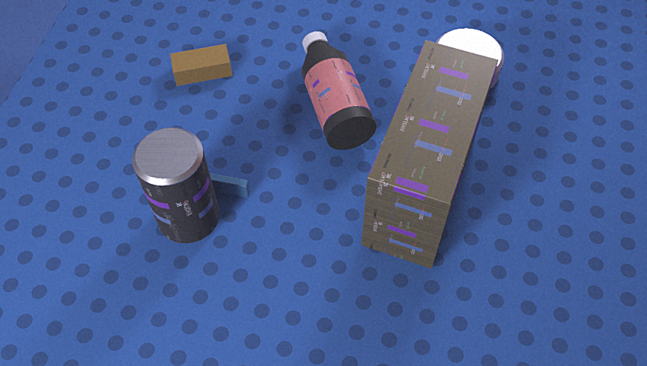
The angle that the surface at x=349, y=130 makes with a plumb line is 0°.
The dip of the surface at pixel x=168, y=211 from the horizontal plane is 90°.
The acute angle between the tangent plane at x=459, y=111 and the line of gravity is 90°.
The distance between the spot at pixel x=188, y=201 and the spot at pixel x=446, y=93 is 27.0 centimetres.
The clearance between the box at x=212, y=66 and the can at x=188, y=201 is 15.7 centimetres.
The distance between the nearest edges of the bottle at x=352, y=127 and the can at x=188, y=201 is 13.7 centimetres.
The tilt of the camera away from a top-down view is 33°.
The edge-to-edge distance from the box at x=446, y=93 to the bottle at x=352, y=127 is 3.0 centimetres.
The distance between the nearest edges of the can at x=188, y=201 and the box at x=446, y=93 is 15.4 centimetres.
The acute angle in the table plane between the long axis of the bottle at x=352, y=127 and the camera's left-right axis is 73°.
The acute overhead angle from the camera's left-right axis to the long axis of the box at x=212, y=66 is 14°.
